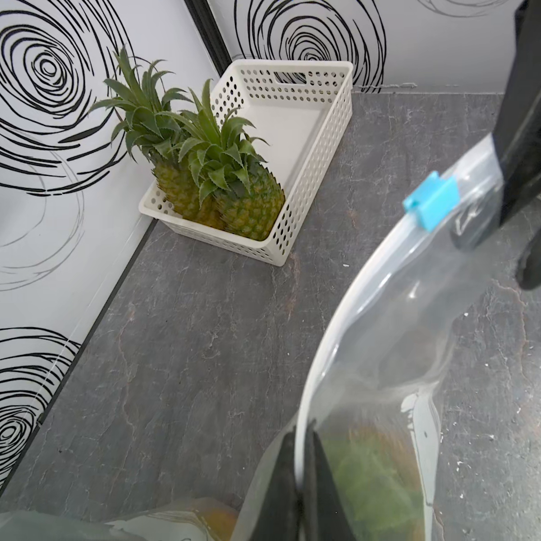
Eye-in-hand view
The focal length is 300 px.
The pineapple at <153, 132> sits 389 millimeters from the gripper's fingertips.
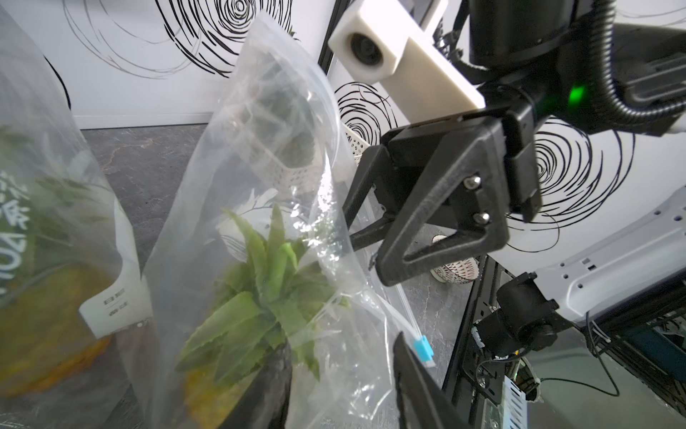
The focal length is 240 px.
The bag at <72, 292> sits 215 millimeters from the gripper's fingertips.
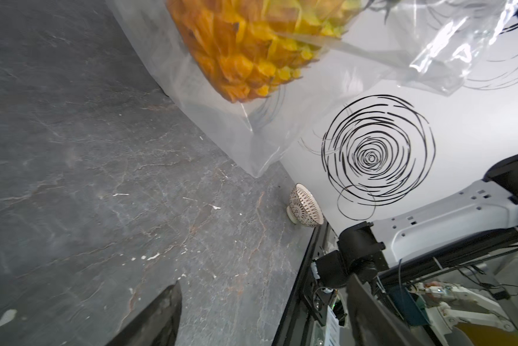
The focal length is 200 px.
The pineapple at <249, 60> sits 126 millimeters from the gripper's fingertips.
